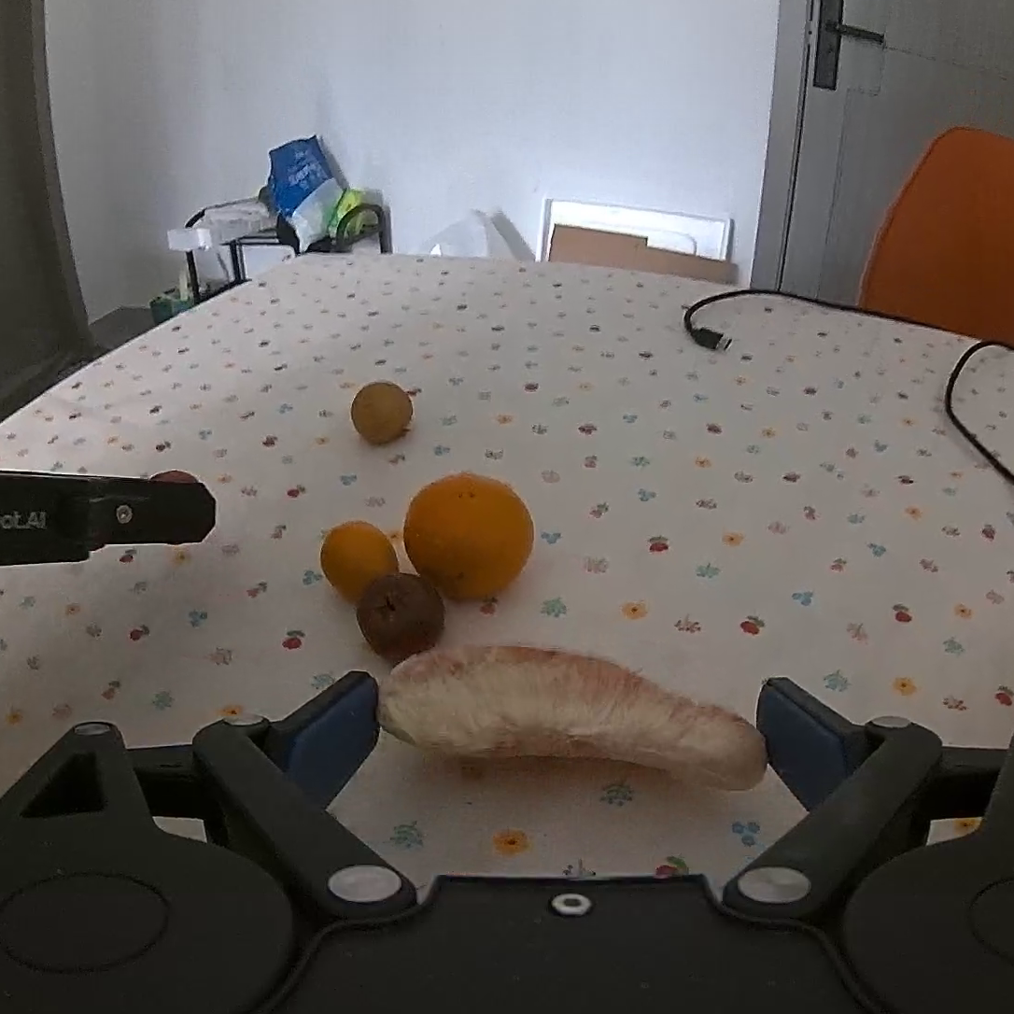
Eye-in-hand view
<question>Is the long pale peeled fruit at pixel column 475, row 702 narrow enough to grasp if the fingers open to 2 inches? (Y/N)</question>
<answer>Y</answer>
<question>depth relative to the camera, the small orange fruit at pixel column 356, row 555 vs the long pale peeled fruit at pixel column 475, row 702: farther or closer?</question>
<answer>farther</answer>
